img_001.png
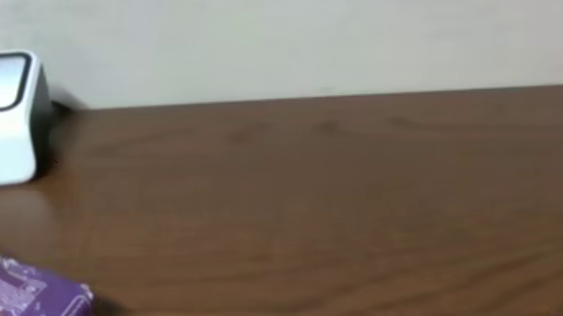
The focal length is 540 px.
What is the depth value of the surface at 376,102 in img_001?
60.5cm or so.
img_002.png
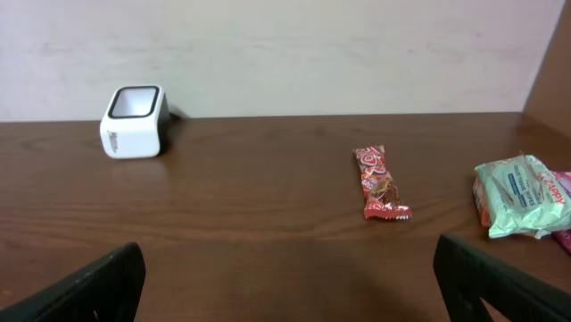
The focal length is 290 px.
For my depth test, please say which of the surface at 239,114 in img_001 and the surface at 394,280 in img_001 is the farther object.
The surface at 239,114 in img_001, I'd say.
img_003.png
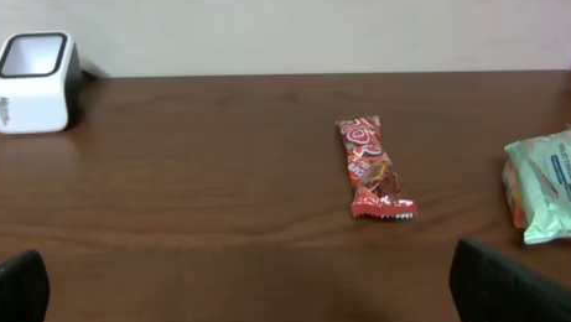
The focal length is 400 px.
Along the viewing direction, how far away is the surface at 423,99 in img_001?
Depth: 61.2cm.
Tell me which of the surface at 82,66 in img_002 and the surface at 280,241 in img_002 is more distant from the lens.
Farther: the surface at 82,66 in img_002
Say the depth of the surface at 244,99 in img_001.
61.9cm from the camera.
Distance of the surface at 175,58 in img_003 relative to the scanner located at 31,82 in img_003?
They're about 21.0cm apart.
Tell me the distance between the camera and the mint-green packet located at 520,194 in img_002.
Somewhere near 30.7cm.
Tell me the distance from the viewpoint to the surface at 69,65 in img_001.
57.9cm from the camera.
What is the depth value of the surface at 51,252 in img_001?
Maybe 37.9cm.
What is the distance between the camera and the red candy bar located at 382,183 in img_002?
Depth: 36.6cm.
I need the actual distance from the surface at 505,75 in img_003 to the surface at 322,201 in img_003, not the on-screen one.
approx 43.1cm
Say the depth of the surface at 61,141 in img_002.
I'd say 52.4cm.
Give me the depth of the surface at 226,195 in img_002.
Close to 38.6cm.
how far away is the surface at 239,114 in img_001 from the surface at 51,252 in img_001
Around 26.5cm, point to point.
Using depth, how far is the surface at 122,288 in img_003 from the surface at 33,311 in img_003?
Roughly 21.4cm in a straight line.
